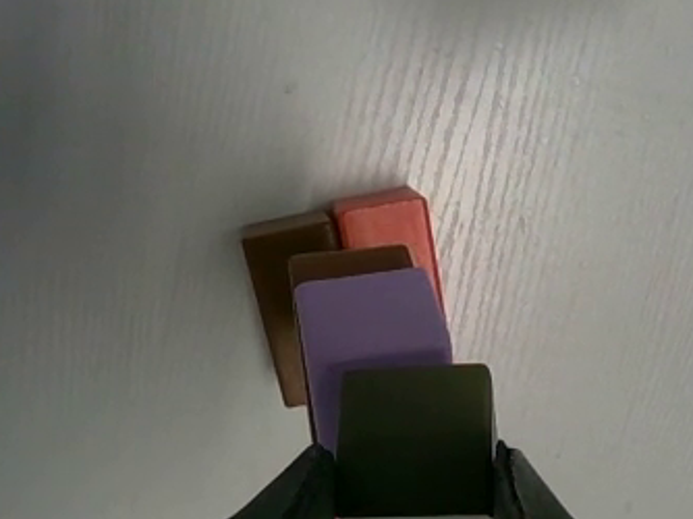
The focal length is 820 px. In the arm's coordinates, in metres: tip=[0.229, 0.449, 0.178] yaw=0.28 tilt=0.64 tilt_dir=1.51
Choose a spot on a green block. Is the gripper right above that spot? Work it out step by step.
Green block: pixel (416, 422)
Where the gripper would land: (416, 462)
Gap right in the picture: about 0.001 m
Gap up in the picture: about 0.006 m
Picture right, in the arm's axes = (cos(yaw), sin(yaw)) = (cos(0.28), sin(0.28)) = (0.961, 0.276)
Picture up, in the arm's axes = (-sin(yaw), cos(yaw)) = (-0.276, 0.961)
Move = gap right * picture right + gap up * picture up = 0.001 * (0.961, 0.276) + 0.006 * (-0.276, 0.961) = (-0.001, 0.006) m
Goal = tip + move = (0.229, 0.449) + (-0.001, 0.006) = (0.228, 0.455) m
Length of the move = sqrt((-0.001)^2 + 0.006^2) = 0.006 m
Lined up (within 0.02 m)? 0.006 < 0.02, so yes
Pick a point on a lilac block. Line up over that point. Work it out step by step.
Lilac block: pixel (378, 318)
Where the gripper would land: (416, 462)
Gap right in the picture: about -0.002 m
Gap up in the picture: about 0.019 m
Picture right, in the arm's axes = (cos(yaw), sin(yaw)) = (cos(0.28), sin(0.28)) = (0.961, 0.276)
Picture up, in the arm's axes = (-sin(yaw), cos(yaw)) = (-0.276, 0.961)
Move = gap right * picture right + gap up * picture up = -0.002 * (0.961, 0.276) + 0.019 * (-0.276, 0.961) = (-0.007, 0.018) m
Goal = tip + move = (0.229, 0.449) + (-0.007, 0.018) = (0.222, 0.467) m
Length of the move = sqrt((-0.007)^2 + 0.018^2) = 0.019 m
Lined up to begin with (within 0.02 m)? 0.019 < 0.02, so yes
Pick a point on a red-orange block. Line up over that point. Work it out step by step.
Red-orange block: pixel (393, 214)
Where the gripper would land: (416, 462)
Gap right in the picture: about 0.018 m (as if seen from straight overhead; perspective puts the point's pixel left of the landing spot)
Gap up in the picture: about 0.031 m
Picture right, in the arm's axes = (cos(yaw), sin(yaw)) = (cos(0.28), sin(0.28)) = (0.961, 0.276)
Picture up, in the arm's axes = (-sin(yaw), cos(yaw)) = (-0.276, 0.961)
Move = gap right * picture right + gap up * picture up = 0.018 * (0.961, 0.276) + 0.031 * (-0.276, 0.961) = (0.009, 0.035) m
Goal = tip + move = (0.229, 0.449) + (0.009, 0.035) = (0.238, 0.484) m
Length of the move = sqrt(0.009^2 + 0.035^2) = 0.036 m
Lined up to begin with (within 0.02 m)? 0.036 >= 0.02, so no
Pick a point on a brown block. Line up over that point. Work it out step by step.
Brown block: pixel (341, 264)
Where the gripper would land: (416, 462)
Gap right in the picture: about -0.006 m
Gap up in the picture: about 0.027 m
Picture right, in the arm's axes = (cos(yaw), sin(yaw)) = (cos(0.28), sin(0.28)) = (0.961, 0.276)
Picture up, in the arm's axes = (-sin(yaw), cos(yaw)) = (-0.276, 0.961)
Move = gap right * picture right + gap up * picture up = -0.006 * (0.961, 0.276) + 0.027 * (-0.276, 0.961) = (-0.013, 0.024) m
Goal = tip + move = (0.229, 0.449) + (-0.013, 0.024) = (0.216, 0.473) m
Length of the move = sqrt((-0.013)^2 + 0.024^2) = 0.027 m
Lined up to begin with (within 0.02 m)? 0.027 >= 0.02, so no
